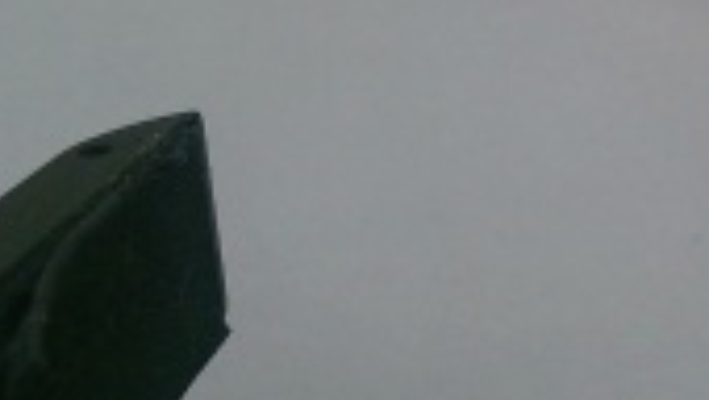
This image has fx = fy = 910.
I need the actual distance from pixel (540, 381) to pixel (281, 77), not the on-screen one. About 4.4 inches.
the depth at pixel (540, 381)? About 6.7 inches.
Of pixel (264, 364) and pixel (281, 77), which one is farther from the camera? Pixel (281, 77).
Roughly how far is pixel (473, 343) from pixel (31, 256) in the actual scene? About 4.6 inches.
